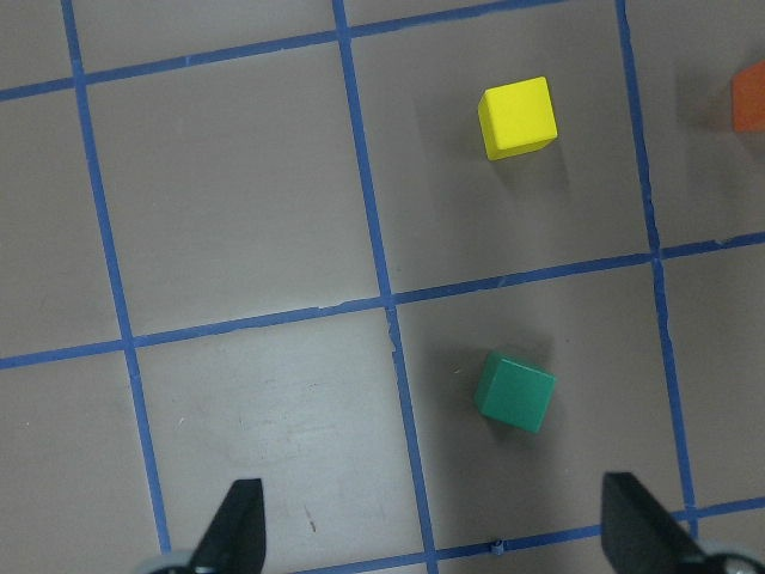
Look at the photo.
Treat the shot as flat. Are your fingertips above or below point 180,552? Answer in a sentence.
The fingertips appear above point 180,552 in the shot.
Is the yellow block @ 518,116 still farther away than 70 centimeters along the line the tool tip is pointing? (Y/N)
N
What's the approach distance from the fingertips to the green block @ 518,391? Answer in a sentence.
Depth-wise, along the approach, the green block @ 518,391 lies in front of the fingers by 28.3 centimeters.
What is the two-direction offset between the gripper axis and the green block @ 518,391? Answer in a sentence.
In gripper coordinates, pointing the fingers straight at the green block @ 518,391 calls for a shift of 9.2 centimeters to the right and 5.7 centimeters down.
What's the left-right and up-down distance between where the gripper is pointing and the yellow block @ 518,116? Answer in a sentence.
Depth aside, aligning with the yellow block @ 518,116 needs a move of 9.0 centimeters to the right and 16.2 centimeters up.
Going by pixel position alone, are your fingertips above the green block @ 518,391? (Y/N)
N.
